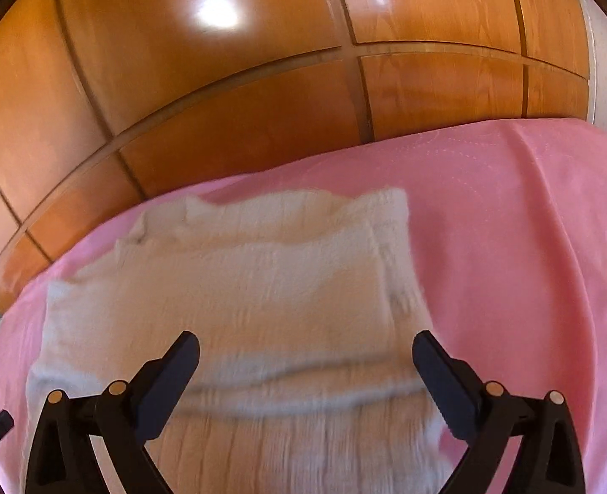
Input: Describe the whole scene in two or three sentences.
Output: A cream-coloured, ribbed knit garment or cloth lies folded on a pink fabric surface. Behind it is a curved, glossy brown panel divided into sections by darker lines. Black gripper fingers with brass-coloured fasteners reach in from the bottom of the view.
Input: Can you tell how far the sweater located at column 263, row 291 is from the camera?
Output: 172 mm
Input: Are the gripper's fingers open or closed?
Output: The gripper is open.
